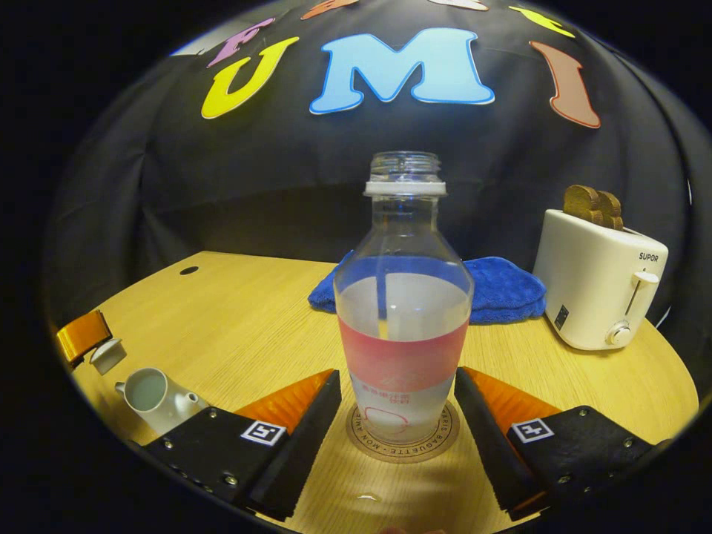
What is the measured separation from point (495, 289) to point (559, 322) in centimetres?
10.7

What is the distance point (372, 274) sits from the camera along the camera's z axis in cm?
8.6

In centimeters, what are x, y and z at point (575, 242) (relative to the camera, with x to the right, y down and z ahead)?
(24.3, -3.6, 18.1)

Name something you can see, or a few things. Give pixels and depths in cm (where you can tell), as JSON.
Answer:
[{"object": "coaster", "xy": [401, 451], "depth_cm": 11.4}, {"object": "teapot", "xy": [158, 397]}, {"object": "water bottle", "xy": [403, 327]}]

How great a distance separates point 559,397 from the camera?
4.78 inches

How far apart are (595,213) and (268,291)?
1.680 feet

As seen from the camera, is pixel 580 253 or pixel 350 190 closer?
pixel 580 253

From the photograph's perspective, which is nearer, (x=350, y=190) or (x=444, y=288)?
(x=444, y=288)

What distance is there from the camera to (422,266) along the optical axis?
82 mm

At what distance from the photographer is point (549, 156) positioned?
10.93 inches

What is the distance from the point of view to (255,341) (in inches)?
10.55

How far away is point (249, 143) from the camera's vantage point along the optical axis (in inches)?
18.53

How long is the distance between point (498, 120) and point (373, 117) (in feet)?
0.759

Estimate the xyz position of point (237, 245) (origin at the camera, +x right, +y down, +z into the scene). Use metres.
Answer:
(-0.344, -0.070, 0.624)

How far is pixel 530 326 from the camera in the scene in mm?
235

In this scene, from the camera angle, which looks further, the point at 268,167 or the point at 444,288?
the point at 268,167

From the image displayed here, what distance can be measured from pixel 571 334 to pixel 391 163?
0.900 ft

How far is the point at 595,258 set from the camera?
0.459ft
